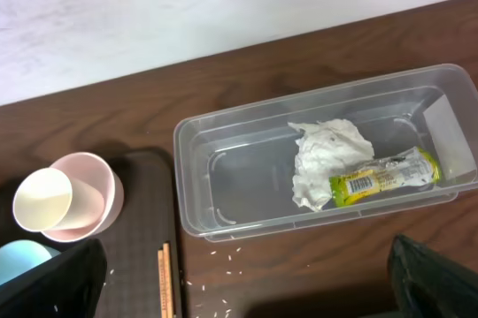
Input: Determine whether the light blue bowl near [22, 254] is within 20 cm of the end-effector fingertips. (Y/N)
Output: N
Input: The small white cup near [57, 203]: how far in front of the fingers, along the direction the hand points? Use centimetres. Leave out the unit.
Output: 21.2
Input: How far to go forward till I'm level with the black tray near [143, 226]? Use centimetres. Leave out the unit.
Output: 25.2
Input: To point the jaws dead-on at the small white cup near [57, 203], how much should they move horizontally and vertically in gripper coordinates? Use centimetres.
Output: 21.9 to the left, then 11.9 down
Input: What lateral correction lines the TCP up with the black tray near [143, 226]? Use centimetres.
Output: 13.7 to the left
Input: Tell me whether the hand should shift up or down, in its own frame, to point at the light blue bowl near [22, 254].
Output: down
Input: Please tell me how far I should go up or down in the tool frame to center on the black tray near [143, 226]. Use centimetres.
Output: 18.3 down
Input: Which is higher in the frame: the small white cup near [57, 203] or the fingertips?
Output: the small white cup near [57, 203]
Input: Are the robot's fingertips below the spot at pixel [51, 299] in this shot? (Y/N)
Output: N
